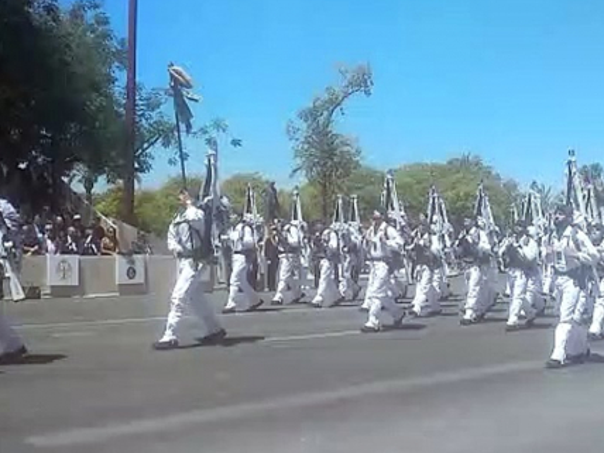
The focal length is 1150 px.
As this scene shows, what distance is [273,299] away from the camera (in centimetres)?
2564

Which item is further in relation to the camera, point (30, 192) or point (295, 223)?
point (295, 223)

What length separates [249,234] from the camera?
21339 mm

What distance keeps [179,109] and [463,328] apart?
8681 millimetres

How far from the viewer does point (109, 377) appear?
11866 mm

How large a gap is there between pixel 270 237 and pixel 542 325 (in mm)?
7242

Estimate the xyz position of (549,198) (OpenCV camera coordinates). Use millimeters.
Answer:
(3839, -438, 17686)

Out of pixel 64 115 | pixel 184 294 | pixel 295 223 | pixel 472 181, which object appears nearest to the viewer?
pixel 64 115

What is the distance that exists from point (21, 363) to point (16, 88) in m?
3.03

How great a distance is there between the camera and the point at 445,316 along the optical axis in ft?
73.0

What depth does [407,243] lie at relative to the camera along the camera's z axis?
2334cm

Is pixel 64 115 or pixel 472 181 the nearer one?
pixel 64 115

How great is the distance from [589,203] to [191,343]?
595cm

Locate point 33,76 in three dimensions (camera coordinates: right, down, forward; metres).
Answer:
(-2.73, -1.52, 11.82)

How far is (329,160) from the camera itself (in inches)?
617

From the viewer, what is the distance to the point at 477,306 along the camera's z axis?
21139mm

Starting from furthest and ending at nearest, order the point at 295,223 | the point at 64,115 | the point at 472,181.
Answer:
the point at 295,223 → the point at 472,181 → the point at 64,115

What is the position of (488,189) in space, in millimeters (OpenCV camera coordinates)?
(3473, -682, 21235)

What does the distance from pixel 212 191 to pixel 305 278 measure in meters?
12.5

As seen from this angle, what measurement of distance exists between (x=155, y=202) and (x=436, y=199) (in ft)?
35.1

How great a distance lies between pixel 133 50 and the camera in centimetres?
1157

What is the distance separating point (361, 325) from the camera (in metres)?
19.5

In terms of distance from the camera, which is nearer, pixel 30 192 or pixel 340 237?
pixel 30 192
